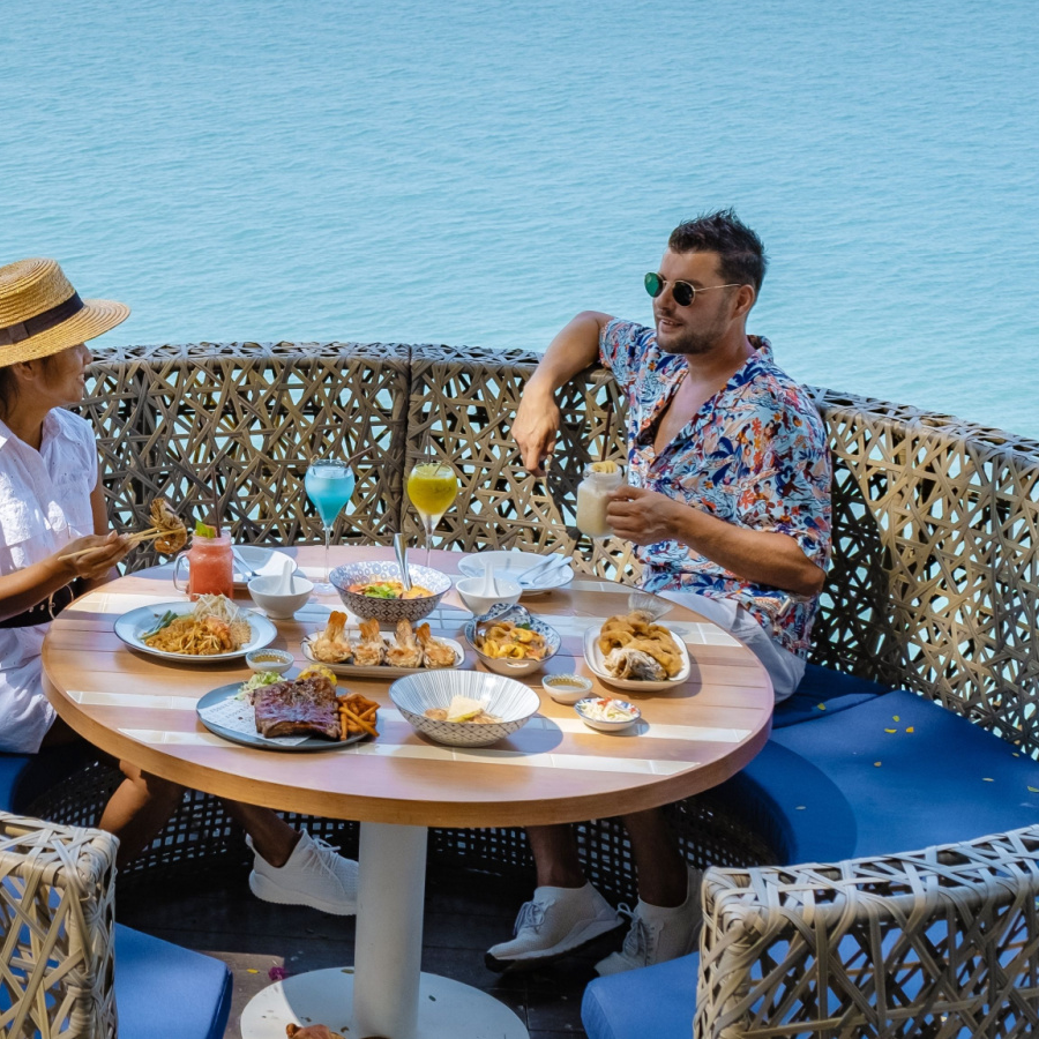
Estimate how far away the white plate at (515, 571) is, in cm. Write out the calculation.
Edges: (457, 566), (573, 573)
Physical size: about 22.4 cm
Size in pixels = sqrt((573 - 457)^2 + (573 - 566)^2) = 116 px
Focal length: about 1620 px
Depth = focal length * physical size / size in pixels = 1620 * 22.4 / 116 = 312.8 cm
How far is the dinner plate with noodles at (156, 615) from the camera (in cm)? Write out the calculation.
Edges: (114, 621), (271, 641)
Physical size: about 25.9 cm
Size in pixels = sqrt((271 - 114)^2 + (641 - 621)^2) = 158 px
Depth = focal length * physical size / size in pixels = 1620 * 25.9 / 158 = 265.6 cm
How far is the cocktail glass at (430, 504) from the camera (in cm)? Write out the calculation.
Edges: (408, 475), (430, 546)
Physical size: about 13.5 cm
Size in pixels = sqrt((430 - 408)^2 + (546 - 475)^2) = 74 px
Depth = focal length * physical size / size in pixels = 1620 * 13.5 / 74 = 295.5 cm
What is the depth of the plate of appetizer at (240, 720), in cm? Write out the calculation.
Edges: (214, 688), (349, 745)
Physical size: about 21.1 cm
Size in pixels = sqrt((349 - 214)^2 + (745 - 688)^2) = 147 px
Depth = focal length * physical size / size in pixels = 1620 * 21.1 / 147 = 232.5 cm
